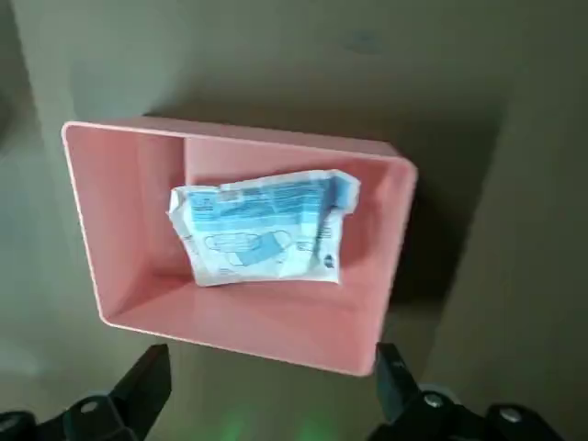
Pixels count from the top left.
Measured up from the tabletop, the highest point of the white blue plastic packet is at 4 centimeters.
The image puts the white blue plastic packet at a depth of 41 centimeters.
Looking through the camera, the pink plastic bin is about 41 centimeters away.
